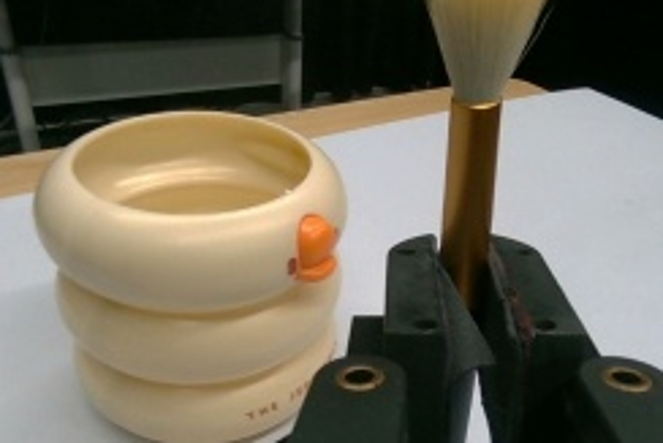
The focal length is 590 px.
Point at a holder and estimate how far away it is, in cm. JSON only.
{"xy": [191, 270], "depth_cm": 17.4}
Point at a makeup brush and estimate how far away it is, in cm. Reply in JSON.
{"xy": [471, 164], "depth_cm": 9.2}
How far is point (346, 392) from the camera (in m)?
0.069
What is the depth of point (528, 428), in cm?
7.9
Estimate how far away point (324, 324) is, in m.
0.224
